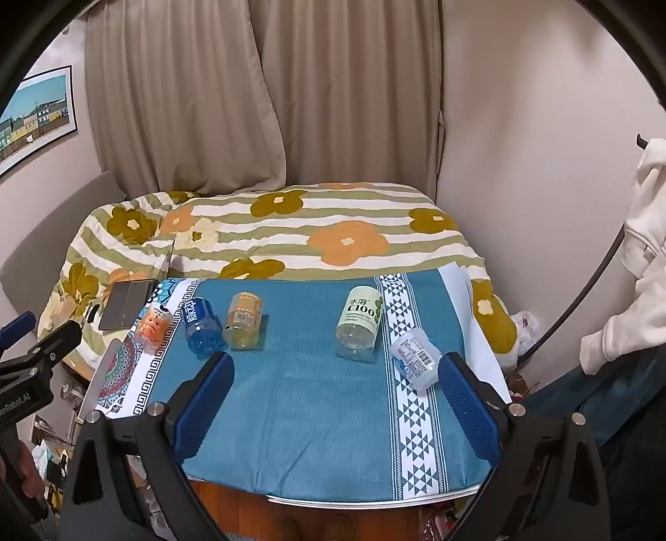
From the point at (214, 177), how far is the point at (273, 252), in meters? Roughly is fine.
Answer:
0.88 m.
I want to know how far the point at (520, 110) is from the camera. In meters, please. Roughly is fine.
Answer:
0.56 m.
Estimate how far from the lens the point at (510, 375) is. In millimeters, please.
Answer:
702 mm.
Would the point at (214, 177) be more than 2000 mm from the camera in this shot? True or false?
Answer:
False.
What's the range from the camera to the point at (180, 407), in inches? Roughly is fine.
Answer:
3 in.
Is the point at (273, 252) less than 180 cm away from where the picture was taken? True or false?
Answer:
True.
